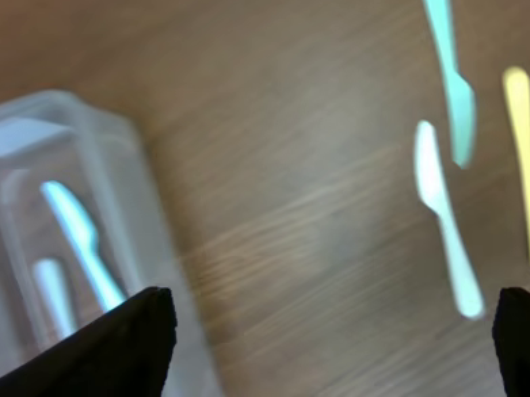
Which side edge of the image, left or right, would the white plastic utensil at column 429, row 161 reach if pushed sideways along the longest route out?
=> Left
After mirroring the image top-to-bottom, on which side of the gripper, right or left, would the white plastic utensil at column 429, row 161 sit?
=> Right
